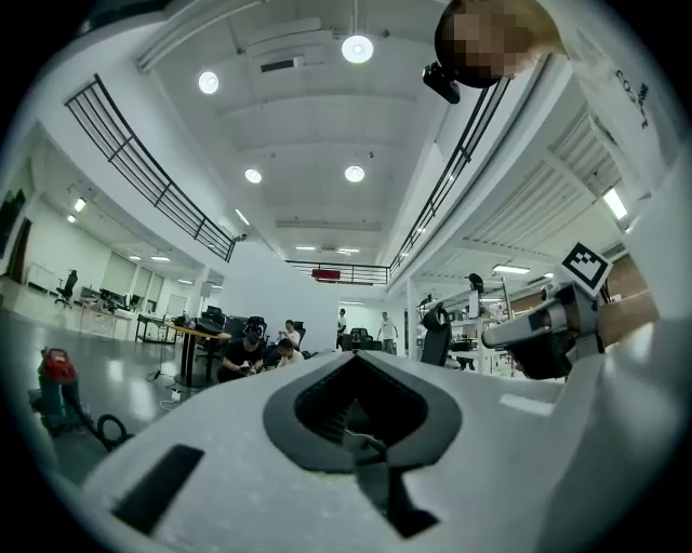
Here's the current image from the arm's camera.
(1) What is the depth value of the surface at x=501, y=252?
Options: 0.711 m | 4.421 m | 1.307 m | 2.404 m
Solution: 2.404 m
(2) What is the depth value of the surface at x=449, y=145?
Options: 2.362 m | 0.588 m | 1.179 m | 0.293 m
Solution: 2.362 m
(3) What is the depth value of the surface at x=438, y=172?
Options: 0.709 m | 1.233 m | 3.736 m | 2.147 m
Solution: 3.736 m
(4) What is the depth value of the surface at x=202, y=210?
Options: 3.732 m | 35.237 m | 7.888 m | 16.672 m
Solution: 3.732 m
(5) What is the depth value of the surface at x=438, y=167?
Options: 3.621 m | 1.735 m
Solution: 3.621 m
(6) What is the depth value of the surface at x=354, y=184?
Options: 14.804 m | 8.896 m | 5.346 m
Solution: 5.346 m
